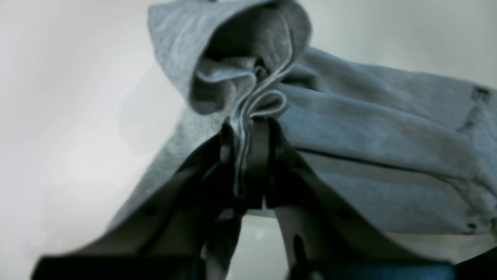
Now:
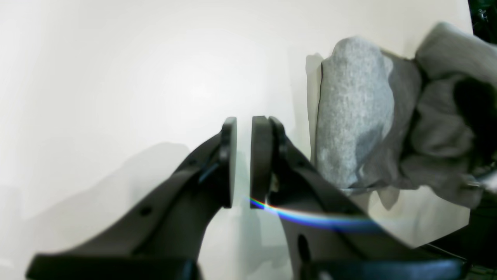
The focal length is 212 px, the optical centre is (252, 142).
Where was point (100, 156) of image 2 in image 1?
hidden
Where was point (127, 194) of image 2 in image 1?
hidden
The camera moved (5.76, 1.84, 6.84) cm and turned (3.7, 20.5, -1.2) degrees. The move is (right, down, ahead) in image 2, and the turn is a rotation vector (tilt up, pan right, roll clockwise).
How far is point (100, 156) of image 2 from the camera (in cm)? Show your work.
In image 1: hidden, so can't triangulate
Estimated depth ~ 14.3 cm
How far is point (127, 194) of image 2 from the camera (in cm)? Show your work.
In image 1: hidden, so can't triangulate
Estimated depth ~ 15.1 cm
